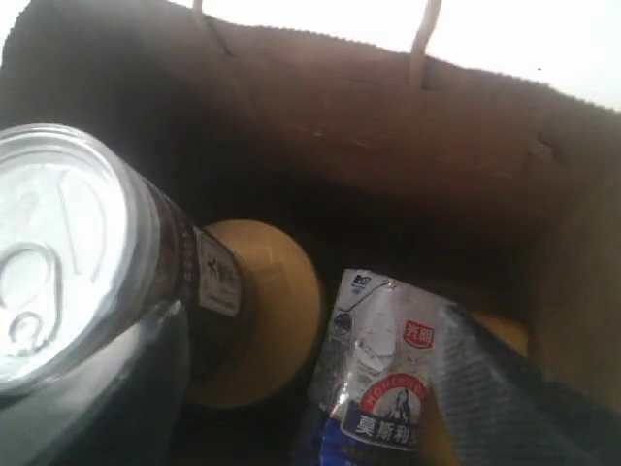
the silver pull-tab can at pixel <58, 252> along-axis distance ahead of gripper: 0.7 cm
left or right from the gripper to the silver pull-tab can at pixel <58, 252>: Left
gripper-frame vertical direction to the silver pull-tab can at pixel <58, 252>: Up
